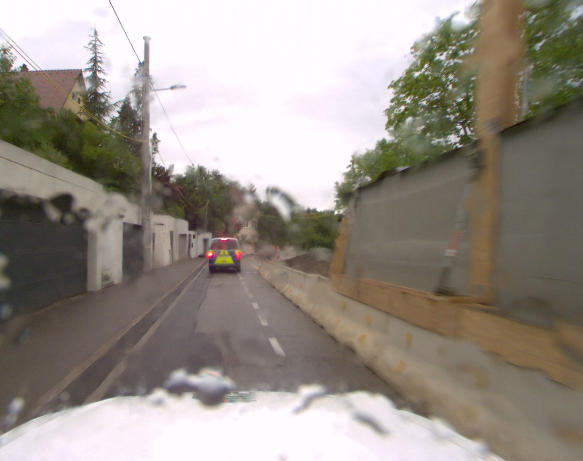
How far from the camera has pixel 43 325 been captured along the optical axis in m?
5.97

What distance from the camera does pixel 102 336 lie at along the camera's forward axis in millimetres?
5619

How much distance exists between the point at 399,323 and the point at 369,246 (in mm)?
2333

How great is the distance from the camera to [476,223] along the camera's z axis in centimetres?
413

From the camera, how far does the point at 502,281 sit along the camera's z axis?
3814mm

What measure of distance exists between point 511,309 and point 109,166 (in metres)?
29.3

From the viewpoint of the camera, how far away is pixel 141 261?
712 inches

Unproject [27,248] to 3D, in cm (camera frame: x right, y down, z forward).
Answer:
(-528, 35, 687)

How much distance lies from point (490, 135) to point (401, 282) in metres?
2.00

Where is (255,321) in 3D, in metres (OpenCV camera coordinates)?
(-0.75, 1.73, 7.36)

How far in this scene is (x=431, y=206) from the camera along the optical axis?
5.05 m

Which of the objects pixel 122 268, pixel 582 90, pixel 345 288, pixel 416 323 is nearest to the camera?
pixel 582 90

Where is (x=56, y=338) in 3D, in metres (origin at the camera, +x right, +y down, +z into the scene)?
(-3.55, 1.61, 5.21)

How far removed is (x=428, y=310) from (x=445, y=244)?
36.7 inches

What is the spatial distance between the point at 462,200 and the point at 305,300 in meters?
5.19

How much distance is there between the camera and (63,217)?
8697 mm

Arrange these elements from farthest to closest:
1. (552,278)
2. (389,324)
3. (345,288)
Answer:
(345,288) → (389,324) → (552,278)

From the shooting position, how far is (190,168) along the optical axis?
49.5 m

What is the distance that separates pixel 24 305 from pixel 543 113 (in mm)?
8251

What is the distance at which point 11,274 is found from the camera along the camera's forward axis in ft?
20.9

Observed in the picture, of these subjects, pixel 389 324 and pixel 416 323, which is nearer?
pixel 416 323

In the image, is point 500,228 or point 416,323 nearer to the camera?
point 500,228
